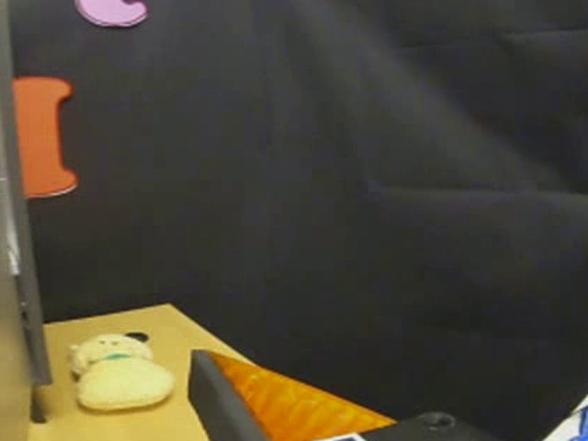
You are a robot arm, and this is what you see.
Question: How far does pixel (40,127) sit from the pale yellow plush toy @ (120,375)?
Answer: Close to 0.604m.

Question: The pale yellow plush toy @ (120,375) is how far from the camera?
Answer: 0.611m from the camera.

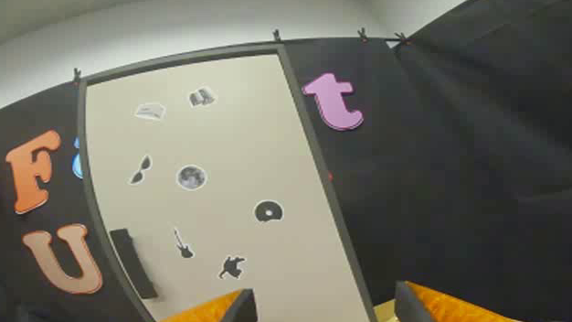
Question: How far does pixel (297,179) sit from the shut cabinet door @ (227,214)?
Answer: Close to 0.132m.

Question: The shut cabinet door @ (227,214) is how far from the camera?
Answer: 0.463m from the camera.

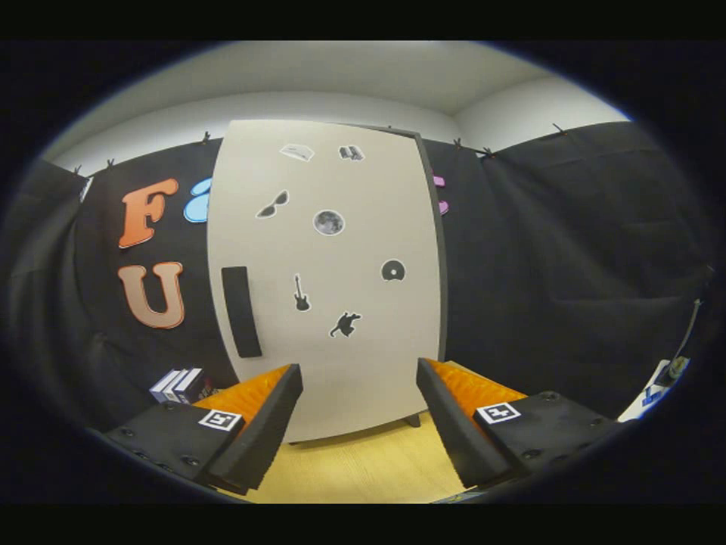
Question: How far does pixel (459,316) sit from pixel (475,190)?
Answer: Close to 0.762m.

Question: Pixel (459,316) is how far from the camera?
Answer: 1.128m from the camera.

